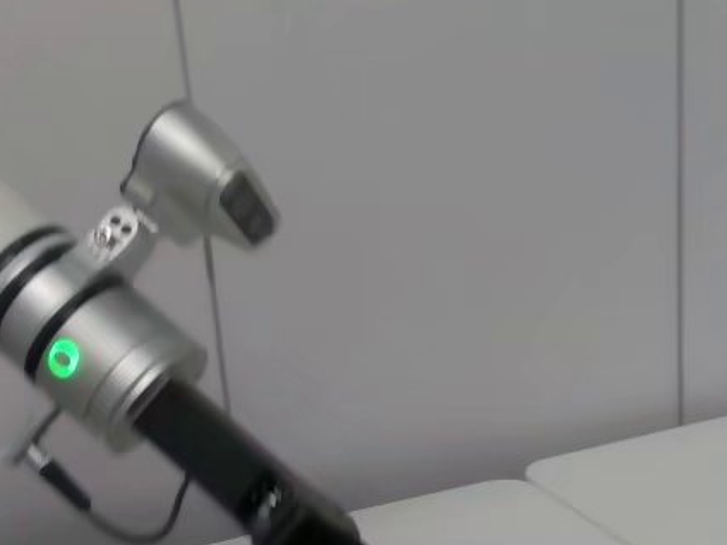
Operator: between point (33,137) and point (705,323) which is further from camera
Robot: point (705,323)
Operator: From the camera, how far is point (244,264)?
Robot: 76.2 cm
Operator: 30 cm — is point (66,530) closer than that to the camera? Return a boolean.
Robot: false
Operator: Tell me the distance from the viewpoint to point (76,537).
Robot: 76.4 cm
Operator: In this picture, how far from the camera is point (228,302)?
Robot: 76.5 cm
Operator: Can you tell how far point (383,57) is from the camera?
Robot: 75.8 cm
